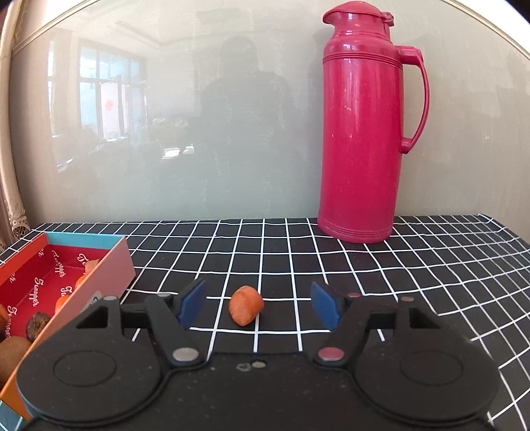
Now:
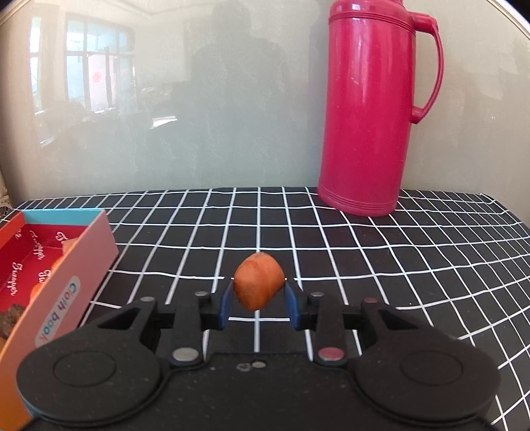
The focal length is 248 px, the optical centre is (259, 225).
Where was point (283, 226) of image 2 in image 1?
[284, 254]
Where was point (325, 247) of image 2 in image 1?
[321, 272]
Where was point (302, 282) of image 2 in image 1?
[298, 301]
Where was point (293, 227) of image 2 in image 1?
[293, 255]
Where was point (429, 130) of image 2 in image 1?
[424, 156]
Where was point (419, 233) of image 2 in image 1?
[412, 256]
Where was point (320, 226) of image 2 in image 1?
[318, 253]
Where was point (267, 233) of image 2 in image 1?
[269, 260]
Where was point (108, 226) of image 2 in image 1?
[128, 251]
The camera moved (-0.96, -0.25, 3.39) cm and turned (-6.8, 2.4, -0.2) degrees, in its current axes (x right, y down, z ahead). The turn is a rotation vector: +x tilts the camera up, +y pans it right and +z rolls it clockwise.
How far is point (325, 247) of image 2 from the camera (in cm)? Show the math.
Match in image 1: (321, 272)
Lens distortion: small
Without the rotation = (321, 272) rotated by (6.8, -2.4, 0.2) degrees = (309, 242)
Shift in x = 309 − 325 = -16 px
Pixels from centre = 309 − 259 = 50 px
Depth = (focal length × move right − pixels from centre × move ahead) / shift = (248 × (-0.96) − 50 × 3.39) / (-16) = (-238.08 − 169.5) / (-16) = -407.58 / (-16) = 25.5 cm
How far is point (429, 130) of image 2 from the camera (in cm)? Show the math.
Match in image 1: (424, 156)
Lens distortion: too large to triangulate
Estimated depth ≈ 36.9 cm
